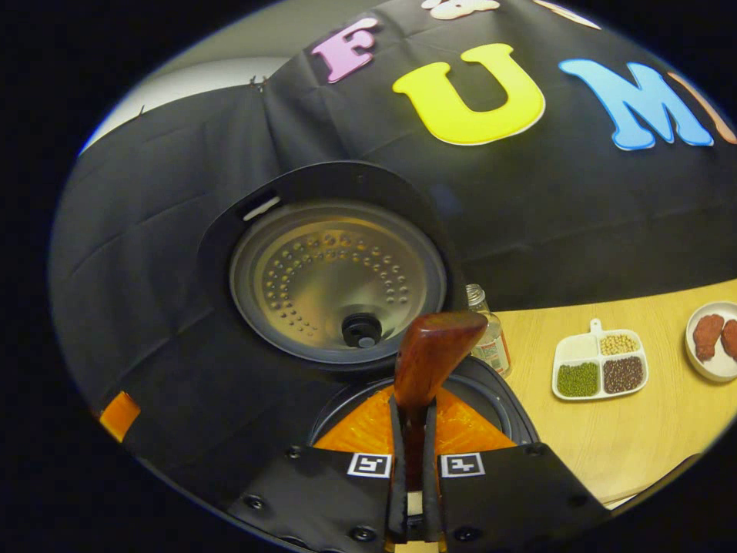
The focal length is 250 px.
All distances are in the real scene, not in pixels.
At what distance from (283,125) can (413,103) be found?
1.772 ft

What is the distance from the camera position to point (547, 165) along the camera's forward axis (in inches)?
14.21

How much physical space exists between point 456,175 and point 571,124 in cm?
31.8

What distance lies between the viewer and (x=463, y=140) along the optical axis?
17.23 inches

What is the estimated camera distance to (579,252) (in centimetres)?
39.1

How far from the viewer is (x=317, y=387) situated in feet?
2.497

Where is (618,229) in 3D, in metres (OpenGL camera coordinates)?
(0.522, 0.125, -0.306)

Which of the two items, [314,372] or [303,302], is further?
[314,372]

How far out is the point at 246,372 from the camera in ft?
2.163

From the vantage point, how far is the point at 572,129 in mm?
278

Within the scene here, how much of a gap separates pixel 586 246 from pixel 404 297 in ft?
1.553

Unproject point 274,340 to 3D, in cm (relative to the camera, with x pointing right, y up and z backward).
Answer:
(-10.5, -7.7, -24.5)

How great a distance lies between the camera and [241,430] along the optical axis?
1.929ft

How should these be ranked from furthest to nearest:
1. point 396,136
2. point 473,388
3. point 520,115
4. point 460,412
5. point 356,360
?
point 396,136 > point 520,115 > point 356,360 > point 473,388 > point 460,412

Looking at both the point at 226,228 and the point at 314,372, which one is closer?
the point at 226,228

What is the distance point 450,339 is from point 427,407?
1.95 inches

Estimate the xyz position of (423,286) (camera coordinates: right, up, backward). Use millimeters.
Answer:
(49, -10, -216)

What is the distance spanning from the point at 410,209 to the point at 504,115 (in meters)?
0.461

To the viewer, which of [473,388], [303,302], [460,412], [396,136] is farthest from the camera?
[396,136]

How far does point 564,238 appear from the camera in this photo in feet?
1.330

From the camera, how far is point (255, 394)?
65.5cm

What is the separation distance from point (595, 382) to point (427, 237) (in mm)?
348

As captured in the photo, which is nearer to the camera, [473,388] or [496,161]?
[473,388]
